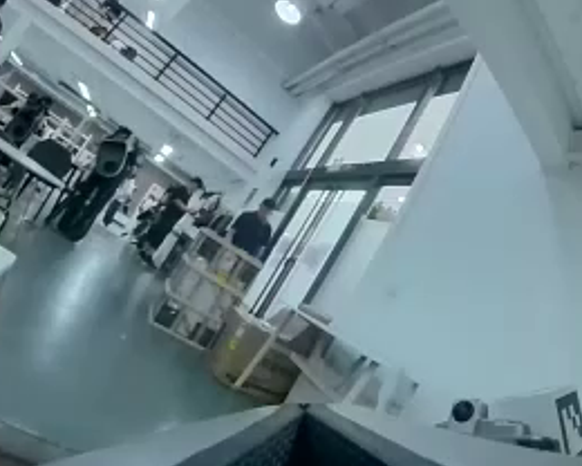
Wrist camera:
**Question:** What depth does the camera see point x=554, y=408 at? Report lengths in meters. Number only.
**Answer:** 0.16

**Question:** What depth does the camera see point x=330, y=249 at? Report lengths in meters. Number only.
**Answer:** 3.72

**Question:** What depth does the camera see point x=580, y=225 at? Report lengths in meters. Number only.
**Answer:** 1.51

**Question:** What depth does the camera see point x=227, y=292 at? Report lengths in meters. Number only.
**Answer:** 2.62

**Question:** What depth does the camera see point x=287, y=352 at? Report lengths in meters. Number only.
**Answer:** 2.28

